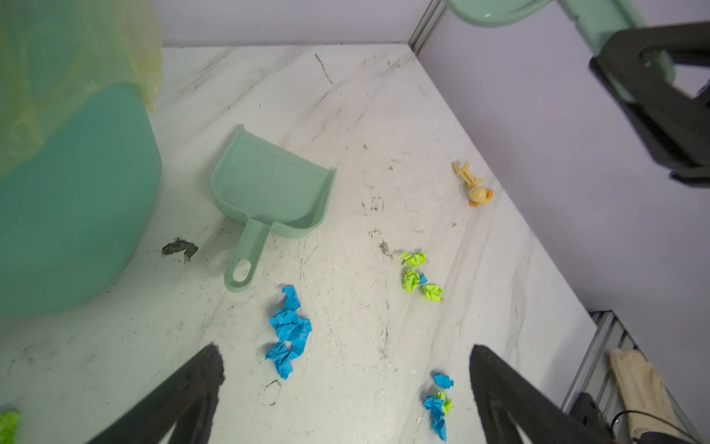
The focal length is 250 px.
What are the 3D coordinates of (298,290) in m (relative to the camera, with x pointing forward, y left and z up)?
(0.300, 0.060, -0.081)

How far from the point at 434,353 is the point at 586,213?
441 millimetres

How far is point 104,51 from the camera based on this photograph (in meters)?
0.123

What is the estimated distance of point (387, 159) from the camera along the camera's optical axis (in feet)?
1.444

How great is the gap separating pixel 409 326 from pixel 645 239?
0.481m

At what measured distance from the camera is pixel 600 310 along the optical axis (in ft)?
1.753

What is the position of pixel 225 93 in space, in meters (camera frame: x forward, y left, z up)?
(0.365, 0.179, 0.170)

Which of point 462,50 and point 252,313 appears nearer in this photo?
point 252,313

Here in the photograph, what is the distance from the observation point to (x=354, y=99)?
465 mm

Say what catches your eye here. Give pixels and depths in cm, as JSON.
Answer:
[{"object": "yellow duck toy", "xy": [479, 194], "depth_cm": 45.6}, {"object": "mint dustpan", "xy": [269, 184], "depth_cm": 33.7}]

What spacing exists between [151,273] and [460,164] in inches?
20.71

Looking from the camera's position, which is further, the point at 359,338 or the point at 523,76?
the point at 523,76

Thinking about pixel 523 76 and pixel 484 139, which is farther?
pixel 484 139

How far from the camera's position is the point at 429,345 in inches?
13.31

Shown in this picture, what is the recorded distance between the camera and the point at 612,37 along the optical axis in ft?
0.462

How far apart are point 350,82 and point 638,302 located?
687mm

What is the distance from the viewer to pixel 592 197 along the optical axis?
489 mm

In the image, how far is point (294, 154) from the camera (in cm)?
37.1
